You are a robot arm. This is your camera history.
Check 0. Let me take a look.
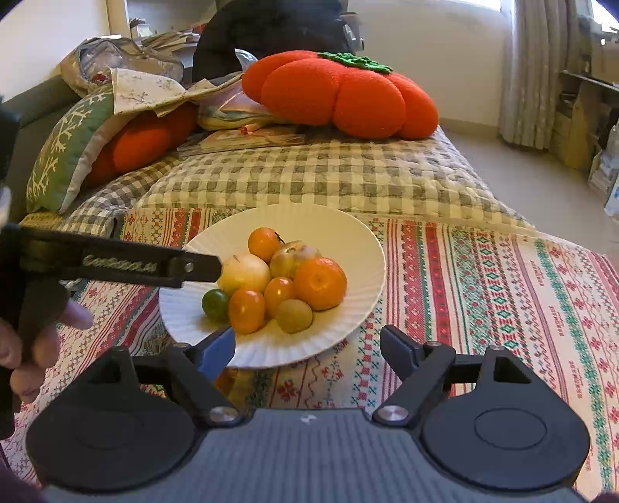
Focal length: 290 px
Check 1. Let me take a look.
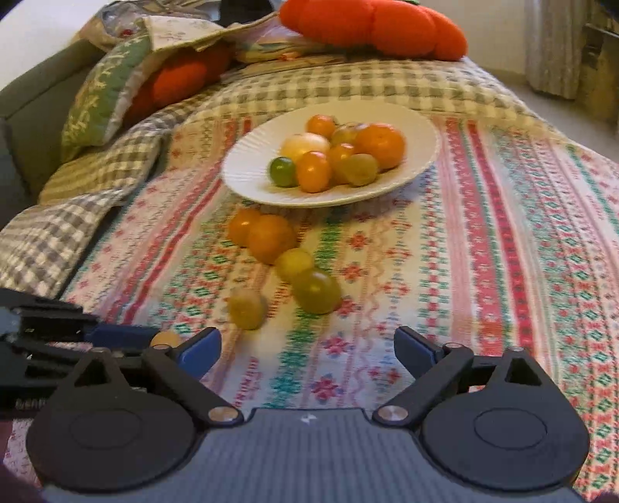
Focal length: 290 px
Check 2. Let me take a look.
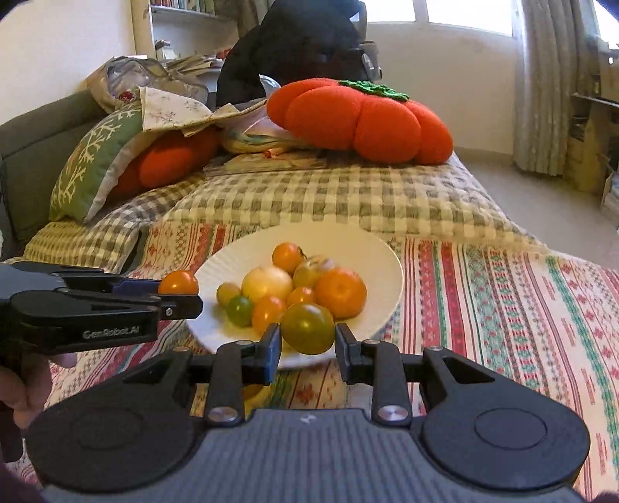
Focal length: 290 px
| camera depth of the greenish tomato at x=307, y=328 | 134 millimetres |
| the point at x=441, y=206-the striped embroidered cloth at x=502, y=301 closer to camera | the striped embroidered cloth at x=502, y=301 |
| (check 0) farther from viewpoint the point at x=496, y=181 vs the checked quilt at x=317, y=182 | the point at x=496, y=181 |
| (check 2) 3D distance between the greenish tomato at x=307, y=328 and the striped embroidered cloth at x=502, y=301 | 246 millimetres |
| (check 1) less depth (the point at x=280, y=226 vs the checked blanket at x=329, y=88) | the point at x=280, y=226 |
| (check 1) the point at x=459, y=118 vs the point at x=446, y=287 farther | the point at x=459, y=118 |
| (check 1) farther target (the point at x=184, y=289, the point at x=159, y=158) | the point at x=159, y=158 |
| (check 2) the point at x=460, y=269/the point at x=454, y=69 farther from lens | the point at x=454, y=69 |
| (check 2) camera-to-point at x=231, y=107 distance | 720 millimetres |
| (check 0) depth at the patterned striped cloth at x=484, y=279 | 269 millimetres |
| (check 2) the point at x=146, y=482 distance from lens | 35 millimetres |
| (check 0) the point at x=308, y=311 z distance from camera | 214 millimetres |
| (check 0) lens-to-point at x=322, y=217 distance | 314 millimetres |
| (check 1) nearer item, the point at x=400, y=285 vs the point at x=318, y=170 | the point at x=400, y=285 |
